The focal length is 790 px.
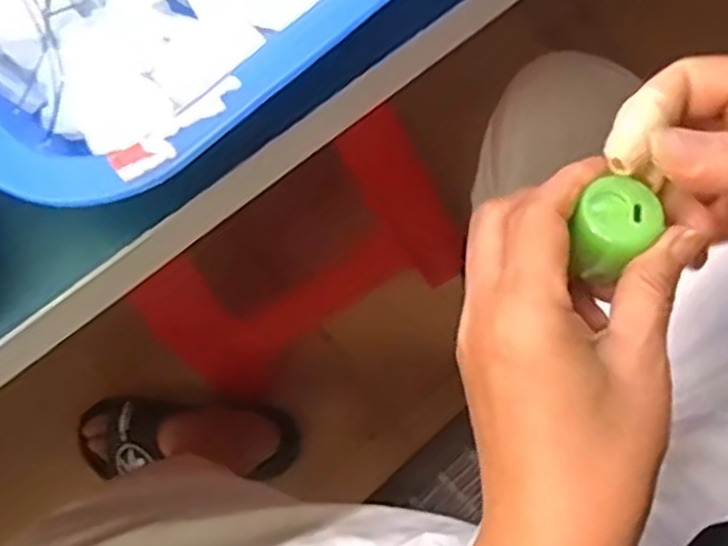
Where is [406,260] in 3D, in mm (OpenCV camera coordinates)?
(56, -16, 1002)

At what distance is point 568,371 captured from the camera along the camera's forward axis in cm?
22.9

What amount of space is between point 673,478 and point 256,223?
0.665 metres

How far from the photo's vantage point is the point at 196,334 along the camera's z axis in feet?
3.060

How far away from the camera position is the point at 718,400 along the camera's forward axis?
1.294 feet

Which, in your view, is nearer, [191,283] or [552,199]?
[552,199]

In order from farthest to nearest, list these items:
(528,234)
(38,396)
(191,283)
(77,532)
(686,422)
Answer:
(38,396)
(191,283)
(77,532)
(686,422)
(528,234)

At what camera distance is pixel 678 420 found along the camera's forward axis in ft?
1.289

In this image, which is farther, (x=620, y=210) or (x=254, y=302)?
(x=254, y=302)

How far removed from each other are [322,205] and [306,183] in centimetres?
3.3

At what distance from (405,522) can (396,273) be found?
1.720ft

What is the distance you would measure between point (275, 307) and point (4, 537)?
1.898ft

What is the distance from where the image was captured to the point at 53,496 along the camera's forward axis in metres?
1.335

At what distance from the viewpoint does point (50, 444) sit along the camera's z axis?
4.490ft

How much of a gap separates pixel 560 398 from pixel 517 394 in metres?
0.014

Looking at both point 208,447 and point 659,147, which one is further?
point 208,447

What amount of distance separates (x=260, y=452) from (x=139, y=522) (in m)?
0.420

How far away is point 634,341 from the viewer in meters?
0.249

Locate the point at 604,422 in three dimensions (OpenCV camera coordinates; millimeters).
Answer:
(71, 45, 228)

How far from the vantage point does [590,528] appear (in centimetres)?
22.8

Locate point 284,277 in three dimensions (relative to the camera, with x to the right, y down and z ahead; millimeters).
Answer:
(-91, 6, 973)

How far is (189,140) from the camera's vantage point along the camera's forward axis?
24.0cm

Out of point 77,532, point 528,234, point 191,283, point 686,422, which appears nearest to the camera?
point 528,234
